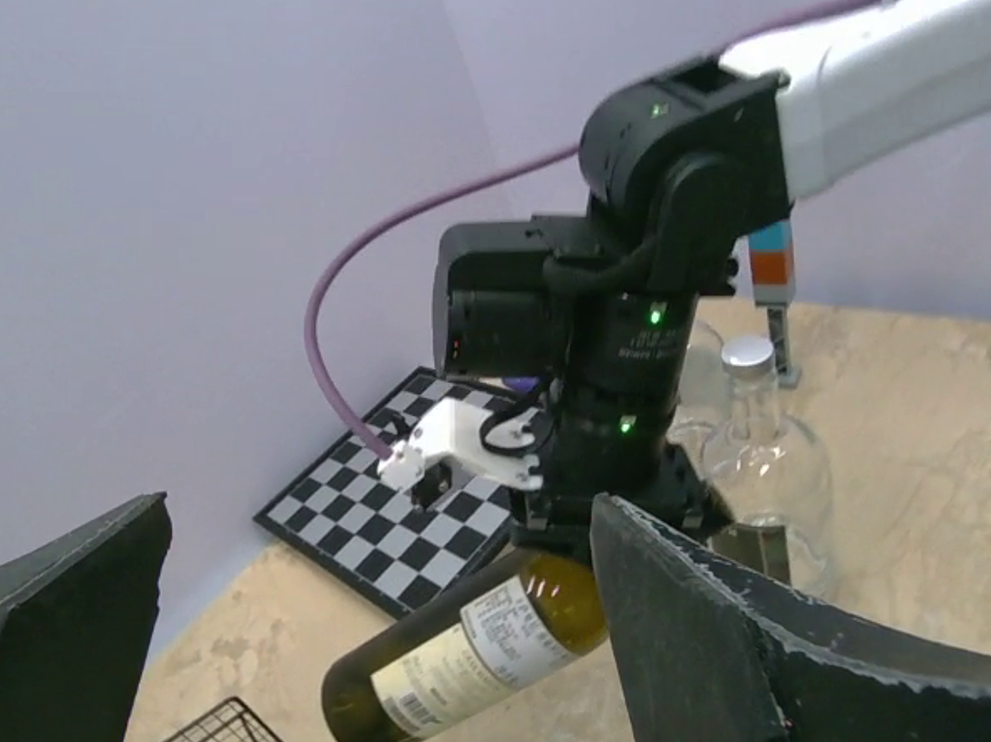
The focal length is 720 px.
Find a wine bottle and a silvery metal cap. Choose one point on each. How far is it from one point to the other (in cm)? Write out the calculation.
Wine bottle: at (517, 620), depth ≈ 41.6 cm
Silvery metal cap: at (747, 353), depth ≈ 47.7 cm
Gap in the image plane ≈ 22.7 cm
Depth gap = 47.7 - 41.6 = 6.1 cm
Distance = √(gap in the image plane² + depth gap²) = √(22.7² + 6.1²) = 23.5 cm
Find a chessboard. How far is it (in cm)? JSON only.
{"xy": [398, 550], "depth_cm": 76.2}
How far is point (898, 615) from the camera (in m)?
0.546
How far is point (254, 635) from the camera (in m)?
0.765
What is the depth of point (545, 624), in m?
0.410
